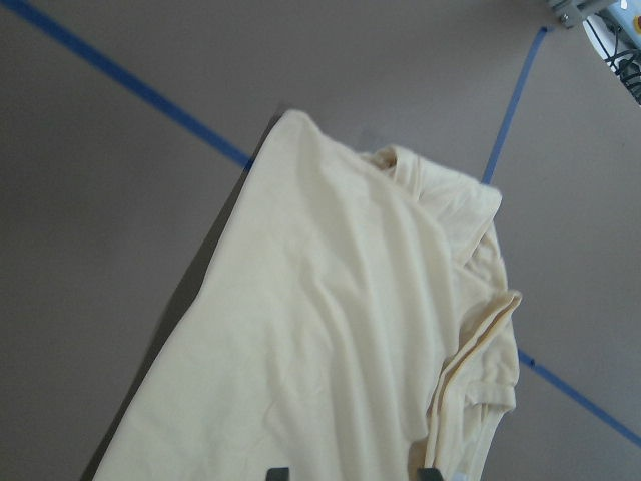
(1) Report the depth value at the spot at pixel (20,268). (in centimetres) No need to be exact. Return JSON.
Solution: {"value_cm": 25}
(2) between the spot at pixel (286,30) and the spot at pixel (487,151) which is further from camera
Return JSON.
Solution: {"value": "spot at pixel (487,151)"}
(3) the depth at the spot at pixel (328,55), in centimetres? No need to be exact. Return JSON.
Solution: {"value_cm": 36}
